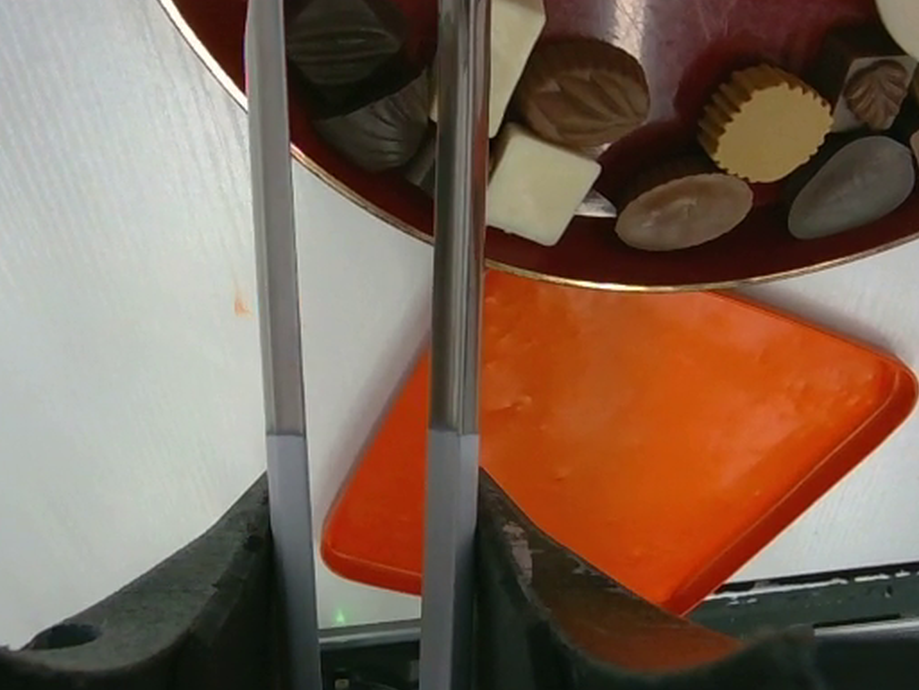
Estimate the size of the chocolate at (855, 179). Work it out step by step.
Physical size ≈ 3.4 cm
Endpoints: (786, 198), (912, 164)
Size in pixels = √((912 - 786)² + (198 - 164)²) = 131 px
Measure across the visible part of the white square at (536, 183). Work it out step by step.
Physical size ≈ 2.6 cm
Endpoints: (513, 233), (554, 145)
Size in pixels = √((554 - 513)² + (233 - 145)²) = 97 px
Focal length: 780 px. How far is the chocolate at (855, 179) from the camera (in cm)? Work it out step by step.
Distance = focal length · physical size / size in pixels = 780 · 3.4 / 131 = 20.2 cm
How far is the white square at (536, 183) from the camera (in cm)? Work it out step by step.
Distance = focal length · physical size / size in pixels = 780 · 2.6 / 97 = 20.9 cm
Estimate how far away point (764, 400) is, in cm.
29.5
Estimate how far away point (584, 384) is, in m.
0.284
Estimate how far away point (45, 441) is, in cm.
29.3
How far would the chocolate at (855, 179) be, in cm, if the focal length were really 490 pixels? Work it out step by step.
Distance = focal length · physical size / size in pixels = 490 · 3.4 / 131 = 12.7 cm
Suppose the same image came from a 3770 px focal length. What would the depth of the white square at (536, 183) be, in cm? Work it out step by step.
Distance = focal length · physical size / size in pixels = 3770 · 2.6 / 97 = 101.1 cm
